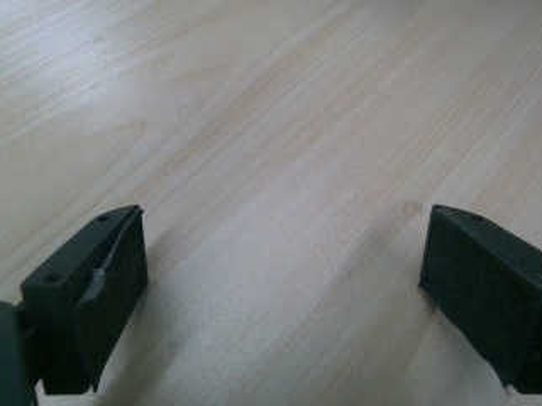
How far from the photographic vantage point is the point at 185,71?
0.473 ft

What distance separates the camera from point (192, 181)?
0.120 meters

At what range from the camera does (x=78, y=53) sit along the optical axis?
14.7 cm

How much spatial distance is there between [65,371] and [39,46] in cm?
14.2

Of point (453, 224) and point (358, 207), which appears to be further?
point (358, 207)

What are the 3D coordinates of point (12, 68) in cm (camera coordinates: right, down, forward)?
(-10.4, -5.4, 14.1)

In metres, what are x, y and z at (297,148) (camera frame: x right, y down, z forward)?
(0.009, -0.019, 0.129)

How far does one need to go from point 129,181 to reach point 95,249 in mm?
54

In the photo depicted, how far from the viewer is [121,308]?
7.5 cm

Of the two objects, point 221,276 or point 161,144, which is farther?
point 161,144

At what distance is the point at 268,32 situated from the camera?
0.158 meters

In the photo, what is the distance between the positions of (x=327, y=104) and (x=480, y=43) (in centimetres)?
7.7

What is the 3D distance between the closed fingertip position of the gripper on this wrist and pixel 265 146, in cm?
3.1

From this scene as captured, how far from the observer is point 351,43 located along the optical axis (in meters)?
0.157

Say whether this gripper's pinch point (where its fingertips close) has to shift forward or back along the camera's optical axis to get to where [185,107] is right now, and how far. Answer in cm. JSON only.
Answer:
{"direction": "forward", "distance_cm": 2.1}

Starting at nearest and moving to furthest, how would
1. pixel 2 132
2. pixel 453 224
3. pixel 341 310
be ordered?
pixel 453 224 → pixel 341 310 → pixel 2 132

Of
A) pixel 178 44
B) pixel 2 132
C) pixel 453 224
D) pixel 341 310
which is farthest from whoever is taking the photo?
pixel 178 44

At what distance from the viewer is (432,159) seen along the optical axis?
0.423 feet

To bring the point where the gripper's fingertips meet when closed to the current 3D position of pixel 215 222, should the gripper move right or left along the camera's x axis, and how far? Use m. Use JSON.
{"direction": "left", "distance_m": 0.020}

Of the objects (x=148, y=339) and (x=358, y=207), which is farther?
(x=358, y=207)

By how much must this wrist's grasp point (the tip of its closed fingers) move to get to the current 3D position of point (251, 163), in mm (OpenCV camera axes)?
(-9, -21, 11)

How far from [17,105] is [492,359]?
16.3 centimetres

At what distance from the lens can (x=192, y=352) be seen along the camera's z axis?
0.311 feet

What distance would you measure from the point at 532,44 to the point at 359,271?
0.133 meters

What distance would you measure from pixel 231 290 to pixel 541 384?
69 mm

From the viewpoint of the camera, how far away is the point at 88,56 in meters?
0.146

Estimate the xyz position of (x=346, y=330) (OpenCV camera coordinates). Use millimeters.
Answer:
(20, 34, 100)
